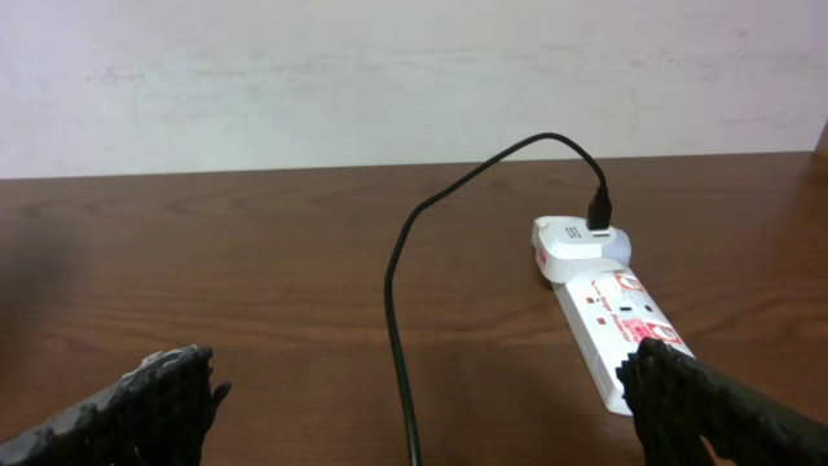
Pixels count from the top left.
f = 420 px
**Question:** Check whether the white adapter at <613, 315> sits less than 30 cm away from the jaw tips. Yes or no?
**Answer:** Yes

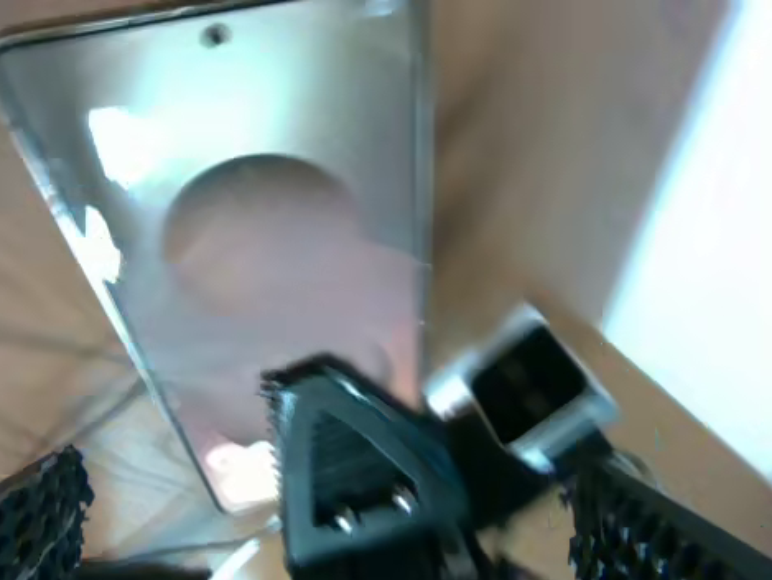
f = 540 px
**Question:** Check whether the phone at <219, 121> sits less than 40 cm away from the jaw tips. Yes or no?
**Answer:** Yes

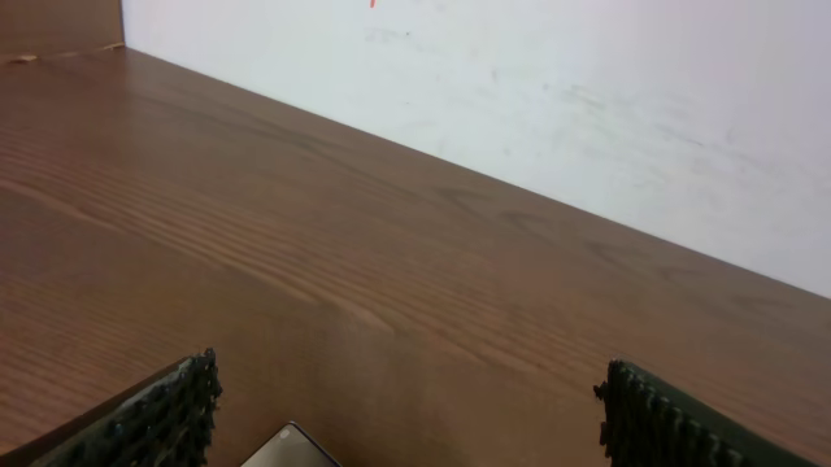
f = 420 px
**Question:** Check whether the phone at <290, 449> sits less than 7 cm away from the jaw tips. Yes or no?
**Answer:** No

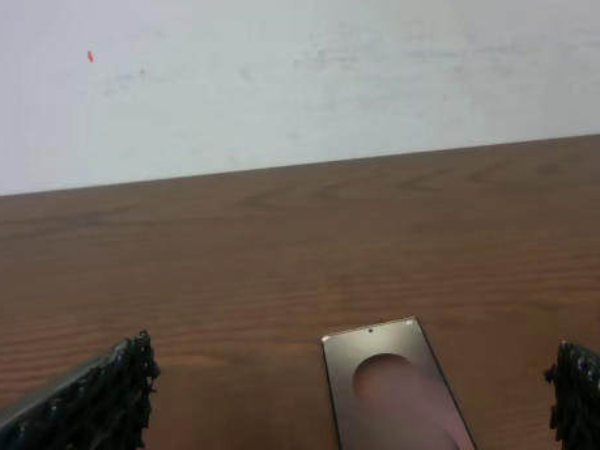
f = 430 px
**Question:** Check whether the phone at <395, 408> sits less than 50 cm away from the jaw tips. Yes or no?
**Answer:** Yes

